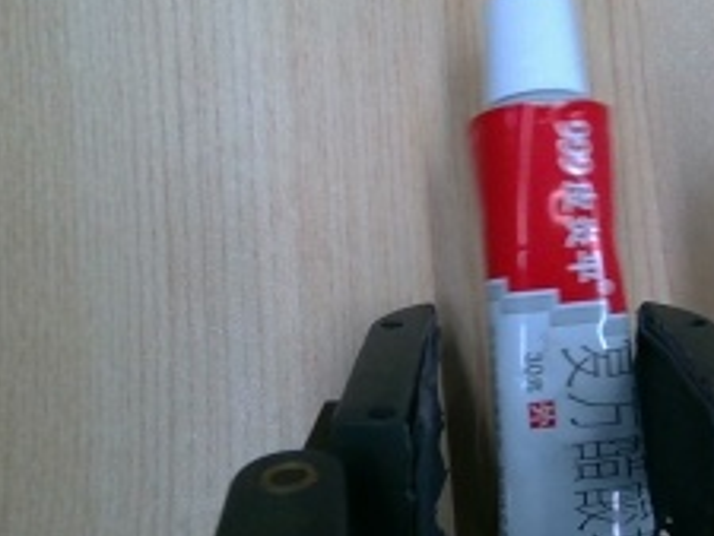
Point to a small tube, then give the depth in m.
(541, 198), 0.083 m

